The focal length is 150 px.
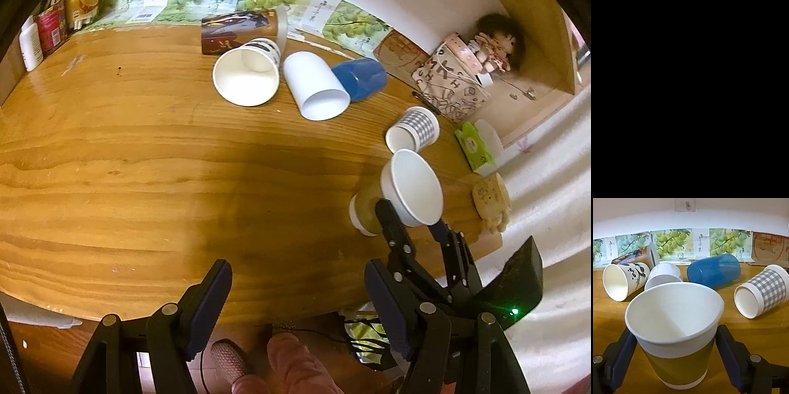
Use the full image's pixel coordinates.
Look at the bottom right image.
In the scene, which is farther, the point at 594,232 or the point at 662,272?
the point at 594,232

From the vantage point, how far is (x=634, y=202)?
469 millimetres

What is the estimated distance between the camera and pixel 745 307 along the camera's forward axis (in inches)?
8.92

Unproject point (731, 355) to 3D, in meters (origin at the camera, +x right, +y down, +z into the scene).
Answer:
(0.024, 0.035, 0.084)

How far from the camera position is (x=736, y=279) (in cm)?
36.6

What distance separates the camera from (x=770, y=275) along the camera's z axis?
0.718 ft

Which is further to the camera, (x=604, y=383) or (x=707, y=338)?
(x=707, y=338)

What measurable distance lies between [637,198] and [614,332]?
1.621 feet

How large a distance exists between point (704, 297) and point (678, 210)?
0.465 metres

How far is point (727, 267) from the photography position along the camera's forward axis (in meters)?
0.304

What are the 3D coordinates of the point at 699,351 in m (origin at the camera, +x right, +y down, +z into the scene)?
(0.006, 0.036, 0.095)

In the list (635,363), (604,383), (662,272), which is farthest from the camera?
(662,272)

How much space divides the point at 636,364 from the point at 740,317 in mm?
163

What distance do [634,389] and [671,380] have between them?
4.6 cm

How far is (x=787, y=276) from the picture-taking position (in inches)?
8.52

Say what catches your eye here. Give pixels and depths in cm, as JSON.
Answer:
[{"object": "blue cup", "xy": [714, 271], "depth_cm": 29.3}, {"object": "grey checked cup", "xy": [764, 291], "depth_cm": 20.2}, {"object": "panda cup", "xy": [624, 281], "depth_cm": 25.8}, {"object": "white cup", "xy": [664, 276], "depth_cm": 24.3}]

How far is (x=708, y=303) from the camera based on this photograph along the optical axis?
11.9 centimetres

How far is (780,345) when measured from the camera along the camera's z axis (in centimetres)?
17.3
